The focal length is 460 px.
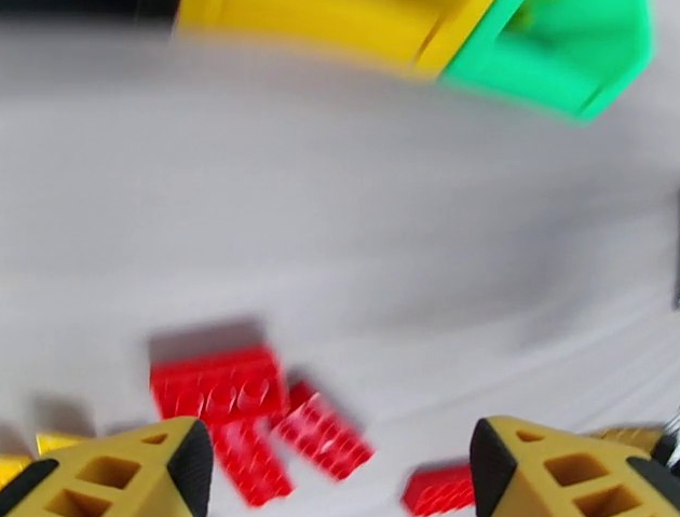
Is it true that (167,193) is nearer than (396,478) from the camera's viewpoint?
Yes

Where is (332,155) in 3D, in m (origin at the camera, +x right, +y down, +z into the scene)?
(-0.003, -0.049, 0.217)

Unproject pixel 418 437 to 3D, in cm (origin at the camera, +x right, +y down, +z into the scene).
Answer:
(5.3, 12.1, 28.5)

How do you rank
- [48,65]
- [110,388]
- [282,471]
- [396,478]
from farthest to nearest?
[396,478]
[282,471]
[110,388]
[48,65]

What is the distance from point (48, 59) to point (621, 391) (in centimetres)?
55.0

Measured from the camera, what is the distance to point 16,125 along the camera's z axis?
154mm

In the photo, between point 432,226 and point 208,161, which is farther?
point 432,226

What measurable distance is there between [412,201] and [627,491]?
0.20m

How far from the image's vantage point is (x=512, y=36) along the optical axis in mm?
239

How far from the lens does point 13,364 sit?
176 millimetres

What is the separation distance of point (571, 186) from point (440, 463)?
22.1cm

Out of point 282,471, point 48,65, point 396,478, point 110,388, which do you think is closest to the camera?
point 48,65

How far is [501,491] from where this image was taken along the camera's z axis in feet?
0.25

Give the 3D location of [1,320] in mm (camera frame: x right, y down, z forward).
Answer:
(-163, 33, 169)

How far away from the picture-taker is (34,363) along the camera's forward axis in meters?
0.18

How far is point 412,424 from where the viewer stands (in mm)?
280

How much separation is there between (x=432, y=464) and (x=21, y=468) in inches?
10.59

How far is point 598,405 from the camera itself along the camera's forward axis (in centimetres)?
38.3

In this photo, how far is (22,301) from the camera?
0.566 feet

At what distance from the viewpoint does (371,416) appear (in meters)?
0.27

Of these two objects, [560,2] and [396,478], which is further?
[396,478]

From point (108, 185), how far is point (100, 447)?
0.14 metres

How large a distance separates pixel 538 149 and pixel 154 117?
0.23 meters
